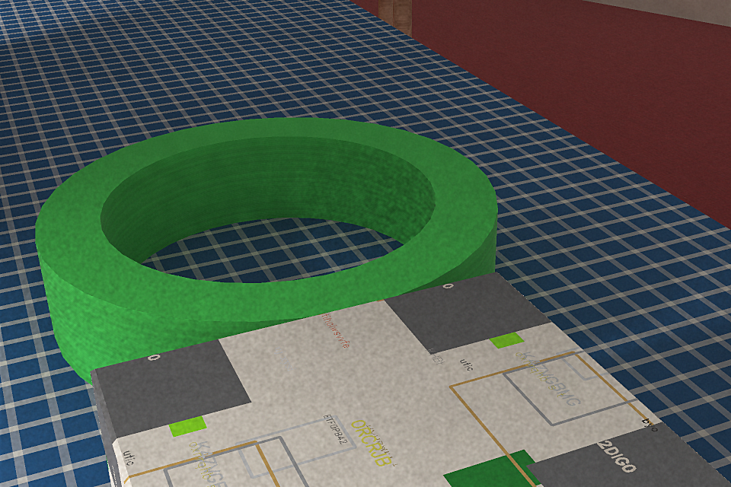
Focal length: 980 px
Prompt: Compute the depth of the spot at [145, 465] in camera coordinates.
Response: 5.5 inches.

Prompt: Compute the depth of the spot at [470, 272] in camera coordinates.
Response: 7.9 inches.

Prompt: Compute the depth of the spot at [221, 379] in camera coordinates.
Response: 6.2 inches.

Prompt: Compute the depth of the spot at [400, 370] in camera coordinates.
Response: 6.3 inches.

Prompt: Compute the depth of the spot at [402, 419] in camera coordinates.
Response: 5.8 inches.

